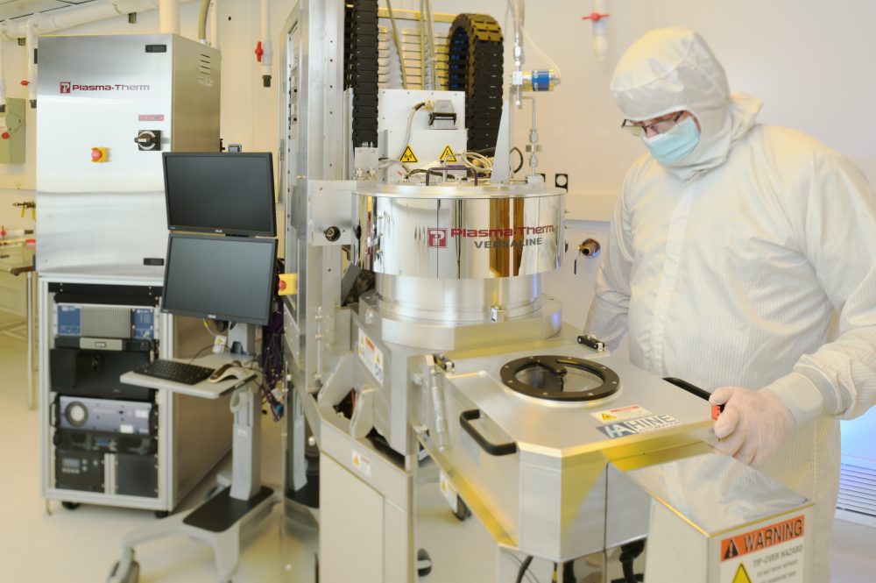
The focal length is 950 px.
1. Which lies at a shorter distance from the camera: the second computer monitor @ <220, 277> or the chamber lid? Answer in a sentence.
Of the second computer monitor @ <220, 277> and the chamber lid, the lower depth value goes to the chamber lid.
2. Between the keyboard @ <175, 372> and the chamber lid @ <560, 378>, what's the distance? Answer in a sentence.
A straight line from the keyboard @ <175, 372> to the chamber lid @ <560, 378> would be 1.77 m long.
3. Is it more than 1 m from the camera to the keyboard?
yes
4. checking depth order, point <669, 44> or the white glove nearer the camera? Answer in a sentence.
In the depth comparison of point <669, 44> and the white glove, the closer one is the white glove.
